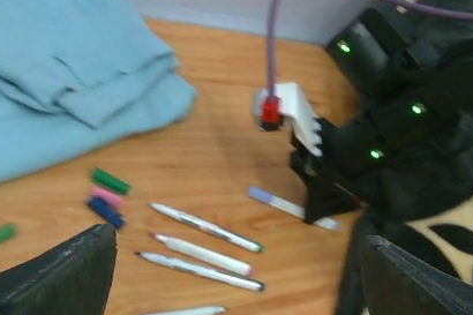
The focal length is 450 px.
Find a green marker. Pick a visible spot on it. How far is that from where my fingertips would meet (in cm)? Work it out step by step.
Where the fingertips would meet: pixel (235, 238), depth ≈ 14.9 cm
Green marker: pixel (100, 177), depth ≈ 44.9 cm
Forward = object depth − fingertip depth = 44.9 − 14.9 = 30.0 cm
Right of the fingertips ≈ -13.6 cm
Down from the fingertips ≈ -2.3 cm
Straight-line distance = √(forward² + right² + down²) = √(30.0² + (-13.6)² + (-2.3)²) = 33.0 cm
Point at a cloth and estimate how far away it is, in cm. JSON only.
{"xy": [19, 76], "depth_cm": 43.5}
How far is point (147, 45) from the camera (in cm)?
54.1
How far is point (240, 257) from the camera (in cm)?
47.9
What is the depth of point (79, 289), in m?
0.116
